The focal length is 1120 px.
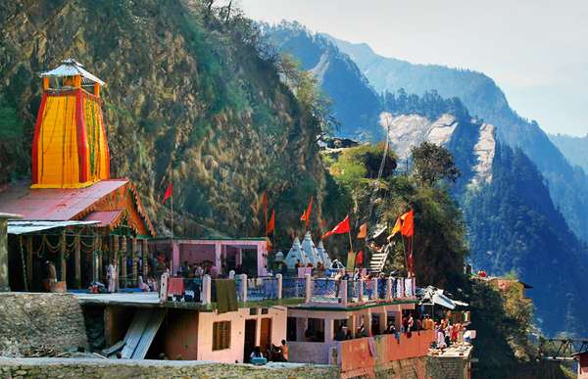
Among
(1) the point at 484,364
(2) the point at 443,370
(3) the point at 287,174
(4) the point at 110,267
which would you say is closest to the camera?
(4) the point at 110,267

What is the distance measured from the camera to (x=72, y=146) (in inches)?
1470

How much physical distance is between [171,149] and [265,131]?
9.10m

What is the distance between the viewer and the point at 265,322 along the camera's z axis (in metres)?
33.3

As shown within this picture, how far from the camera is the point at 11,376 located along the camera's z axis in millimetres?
21469

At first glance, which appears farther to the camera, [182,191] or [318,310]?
[182,191]

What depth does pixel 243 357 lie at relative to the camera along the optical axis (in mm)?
32188

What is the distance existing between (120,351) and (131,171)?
60.7ft

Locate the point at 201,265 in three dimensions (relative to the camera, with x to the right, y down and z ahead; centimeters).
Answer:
(-328, 271, 3966)

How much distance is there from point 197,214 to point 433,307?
46.0ft

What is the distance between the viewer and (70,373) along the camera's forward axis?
22.5 metres

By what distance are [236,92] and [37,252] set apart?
2504cm

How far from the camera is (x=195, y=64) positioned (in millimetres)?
53875

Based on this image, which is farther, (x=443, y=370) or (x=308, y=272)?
(x=443, y=370)

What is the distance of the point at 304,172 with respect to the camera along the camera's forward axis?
60656 mm

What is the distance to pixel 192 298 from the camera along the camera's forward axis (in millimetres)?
29047

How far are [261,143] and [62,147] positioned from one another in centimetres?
2062

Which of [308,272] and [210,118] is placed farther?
[210,118]

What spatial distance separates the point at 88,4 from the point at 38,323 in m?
23.2

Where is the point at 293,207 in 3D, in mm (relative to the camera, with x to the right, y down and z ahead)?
(-25, 906, 57500)

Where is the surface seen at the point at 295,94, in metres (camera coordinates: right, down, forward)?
(0.09, -5.72, 67.31)

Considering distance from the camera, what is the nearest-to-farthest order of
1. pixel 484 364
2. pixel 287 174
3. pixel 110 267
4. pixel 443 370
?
pixel 110 267, pixel 443 370, pixel 287 174, pixel 484 364

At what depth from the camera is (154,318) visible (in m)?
29.4
